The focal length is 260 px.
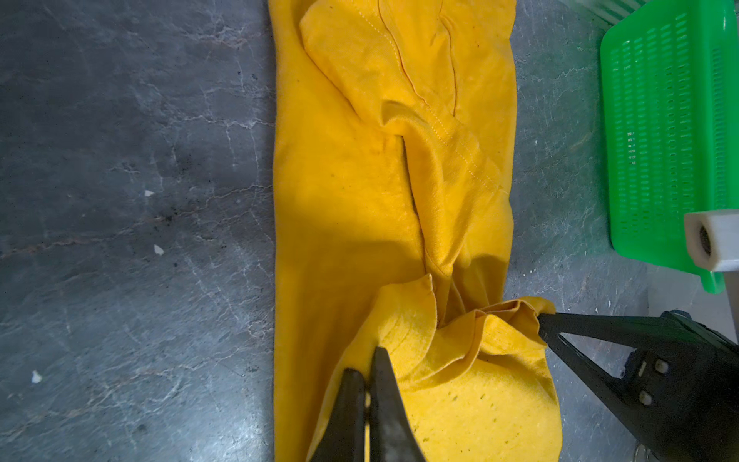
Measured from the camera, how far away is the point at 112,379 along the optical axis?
0.360ft

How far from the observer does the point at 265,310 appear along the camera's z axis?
14.0 centimetres

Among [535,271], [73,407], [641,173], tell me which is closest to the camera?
[73,407]

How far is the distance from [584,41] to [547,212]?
0.773 feet

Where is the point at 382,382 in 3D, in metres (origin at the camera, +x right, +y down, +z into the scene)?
(0.004, 0.046, 0.078)

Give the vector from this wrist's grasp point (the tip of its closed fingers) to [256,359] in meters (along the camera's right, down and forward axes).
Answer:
(-0.060, 0.019, 0.043)

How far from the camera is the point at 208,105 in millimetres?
127

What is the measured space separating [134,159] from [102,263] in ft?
0.142

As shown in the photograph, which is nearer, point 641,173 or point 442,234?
point 442,234

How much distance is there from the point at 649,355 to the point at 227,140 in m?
0.264

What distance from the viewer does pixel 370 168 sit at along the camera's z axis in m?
0.157

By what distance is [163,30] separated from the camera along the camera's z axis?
11.7 centimetres

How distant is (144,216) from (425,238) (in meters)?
0.151

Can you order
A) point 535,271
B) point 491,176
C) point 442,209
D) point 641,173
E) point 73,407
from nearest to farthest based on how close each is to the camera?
point 73,407 < point 442,209 < point 491,176 < point 535,271 < point 641,173

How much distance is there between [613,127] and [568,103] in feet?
0.314

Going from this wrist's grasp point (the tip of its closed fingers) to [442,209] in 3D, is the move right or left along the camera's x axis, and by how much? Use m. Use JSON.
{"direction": "right", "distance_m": 0.048}

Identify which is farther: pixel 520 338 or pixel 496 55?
pixel 496 55

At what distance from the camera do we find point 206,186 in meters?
0.126

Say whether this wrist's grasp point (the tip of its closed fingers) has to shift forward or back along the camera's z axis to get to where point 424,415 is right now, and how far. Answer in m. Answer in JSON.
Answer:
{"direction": "forward", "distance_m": 0.049}

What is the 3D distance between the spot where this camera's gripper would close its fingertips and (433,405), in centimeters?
7.7

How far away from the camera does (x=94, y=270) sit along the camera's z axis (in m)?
0.107

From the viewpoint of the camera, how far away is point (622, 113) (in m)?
0.341

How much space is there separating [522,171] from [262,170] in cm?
25.1

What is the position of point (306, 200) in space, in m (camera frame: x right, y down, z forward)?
(-0.033, -0.011, 0.140)

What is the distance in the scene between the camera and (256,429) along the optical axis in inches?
5.45

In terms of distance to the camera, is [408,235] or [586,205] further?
[586,205]

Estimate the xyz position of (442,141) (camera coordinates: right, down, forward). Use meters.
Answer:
(0.051, -0.052, 0.181)
